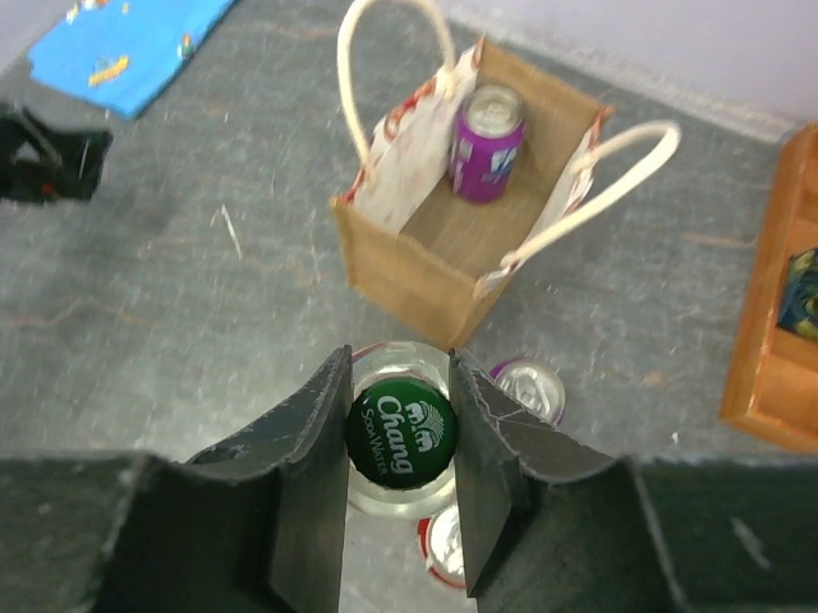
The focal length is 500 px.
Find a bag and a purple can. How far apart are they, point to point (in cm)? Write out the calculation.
Bag: at (447, 243), depth ≈ 53.1 cm
Purple can: at (490, 127), depth ≈ 44.7 cm
Offset in the image plane ≈ 9.9 cm
Depth offset = 53.1 − 44.7 = 8.4 cm
Total distance = √(offset in the image plane² + depth offset²) = √(9.9² + 8.4²) = 13.0 cm
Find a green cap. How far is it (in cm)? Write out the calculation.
Location: (401, 422)
Edges: (401, 377), (401, 488)
Size in pixels = 488 − 377 = 111 px
True size ≈ 2.5 cm
Distance from the camera = focal length × true size / size in pixels = 500 × 2.5 / 111 = 11.3 cm
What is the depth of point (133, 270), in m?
0.52
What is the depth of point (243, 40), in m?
0.63
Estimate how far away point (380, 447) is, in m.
0.11
